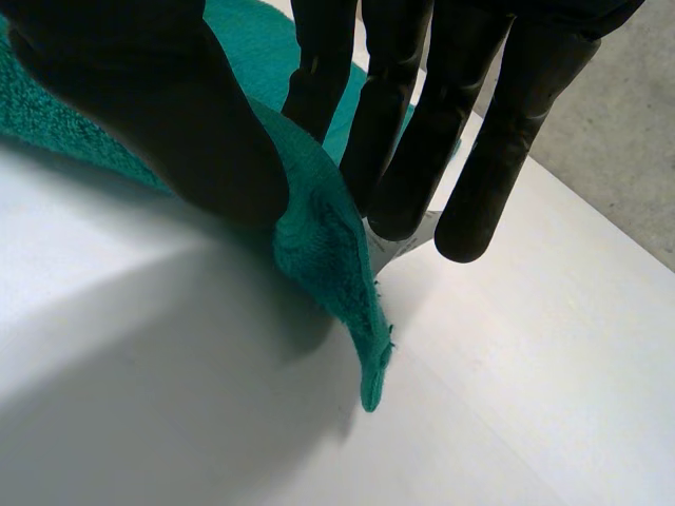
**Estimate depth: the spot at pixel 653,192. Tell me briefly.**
570 millimetres or so.

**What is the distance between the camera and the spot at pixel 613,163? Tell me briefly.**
That's 584 millimetres.

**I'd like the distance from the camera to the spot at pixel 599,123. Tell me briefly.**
Somewhere near 577 millimetres.

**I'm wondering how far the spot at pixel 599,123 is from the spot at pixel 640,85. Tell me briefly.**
About 61 millimetres, straight-line.

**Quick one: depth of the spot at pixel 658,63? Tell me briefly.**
That's 524 millimetres.

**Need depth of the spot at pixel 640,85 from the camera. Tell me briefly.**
540 millimetres.

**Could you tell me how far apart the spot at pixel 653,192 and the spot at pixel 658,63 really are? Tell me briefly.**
Best guess: 166 millimetres.

